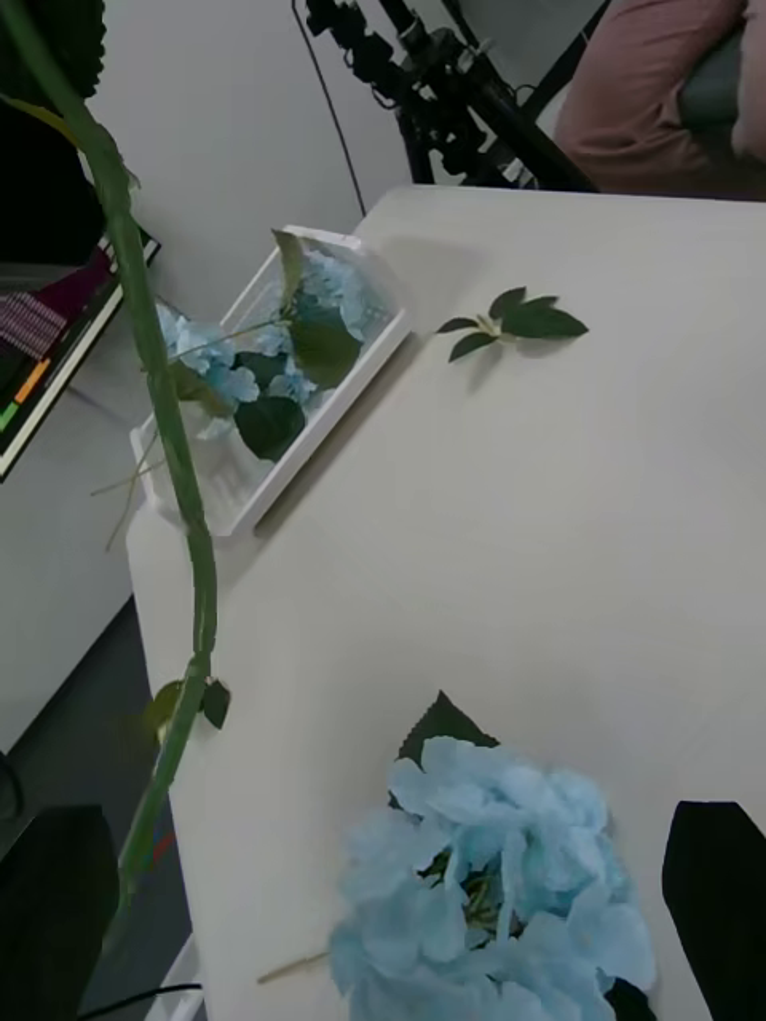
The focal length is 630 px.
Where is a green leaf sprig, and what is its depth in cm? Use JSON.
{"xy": [509, 316], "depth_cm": 60.6}
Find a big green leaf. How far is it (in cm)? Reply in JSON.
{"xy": [326, 356], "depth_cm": 75.3}
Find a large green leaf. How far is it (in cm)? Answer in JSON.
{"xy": [75, 37], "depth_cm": 11.6}
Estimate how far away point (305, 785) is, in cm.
50.1
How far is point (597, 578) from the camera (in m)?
0.413
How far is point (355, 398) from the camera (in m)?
0.701
